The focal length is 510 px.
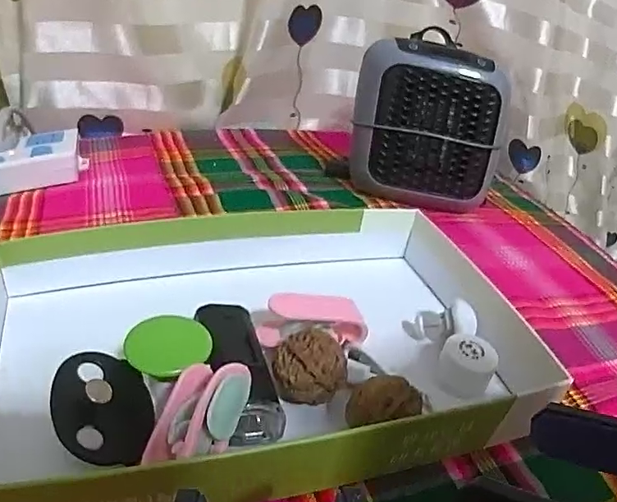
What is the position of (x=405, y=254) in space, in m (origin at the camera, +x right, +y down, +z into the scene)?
(0.061, 0.001, 0.316)

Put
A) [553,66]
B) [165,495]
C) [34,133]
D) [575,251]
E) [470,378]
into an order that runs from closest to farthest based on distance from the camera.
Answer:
[165,495] < [470,378] < [575,251] < [34,133] < [553,66]

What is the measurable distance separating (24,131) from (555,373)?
0.469 meters

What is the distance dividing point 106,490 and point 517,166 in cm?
62.3

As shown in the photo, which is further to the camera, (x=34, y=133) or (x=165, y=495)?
(x=34, y=133)

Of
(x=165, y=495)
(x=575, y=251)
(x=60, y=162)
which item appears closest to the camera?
(x=165, y=495)

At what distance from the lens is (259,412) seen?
171 mm

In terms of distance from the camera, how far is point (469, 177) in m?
0.384

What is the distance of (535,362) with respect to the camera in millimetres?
214

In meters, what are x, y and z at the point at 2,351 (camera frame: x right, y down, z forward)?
(-0.143, 0.040, 0.202)

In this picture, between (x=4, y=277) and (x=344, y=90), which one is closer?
(x=4, y=277)

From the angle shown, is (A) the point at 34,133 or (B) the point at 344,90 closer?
(A) the point at 34,133

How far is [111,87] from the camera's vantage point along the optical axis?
45.0cm

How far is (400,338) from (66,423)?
0.539ft

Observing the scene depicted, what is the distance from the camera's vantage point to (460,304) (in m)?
0.243

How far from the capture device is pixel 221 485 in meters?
0.144

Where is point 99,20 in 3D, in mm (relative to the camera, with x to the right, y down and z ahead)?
(-180, -222, 403)

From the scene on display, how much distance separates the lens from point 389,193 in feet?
1.308

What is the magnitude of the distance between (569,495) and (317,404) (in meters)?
0.119

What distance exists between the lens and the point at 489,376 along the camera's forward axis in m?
0.216

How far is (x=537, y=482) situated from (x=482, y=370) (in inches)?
2.21

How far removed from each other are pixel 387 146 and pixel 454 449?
9.94 inches

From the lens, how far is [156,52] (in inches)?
17.68
